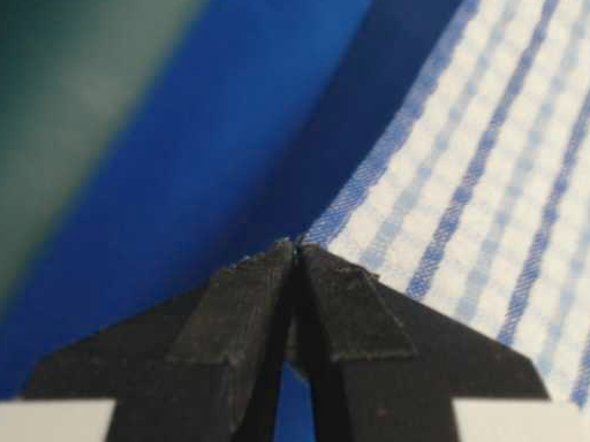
(1) distance the spot at (22,204) and the plain blue table cover near (222,138)
[A] 4 cm [B] 3 cm [C] 6 cm [D] 8 cm
Solution: D
(2) Depth order question: does the spot at (62,423) come after the plain blue table cover near (222,138) going away from the camera?
[A] Yes [B] No
Solution: B
(3) Work out how far the spot at (331,124) is from the camera's viewpoint.
[A] 103 cm [B] 16 cm [C] 55 cm [D] 29 cm
Solution: D
(4) Nearer to camera: the spot at (252,104), or the spot at (394,330)?
[A] the spot at (252,104) [B] the spot at (394,330)
Solution: B
(5) Could you work out the distance between the spot at (110,256) and the spot at (27,269)?
[A] 3 cm [B] 10 cm [C] 2 cm [D] 6 cm
Solution: A
(6) I'm wondering how far the spot at (62,423) is from the spot at (252,104).
[A] 41 cm [B] 71 cm [C] 24 cm
Solution: C
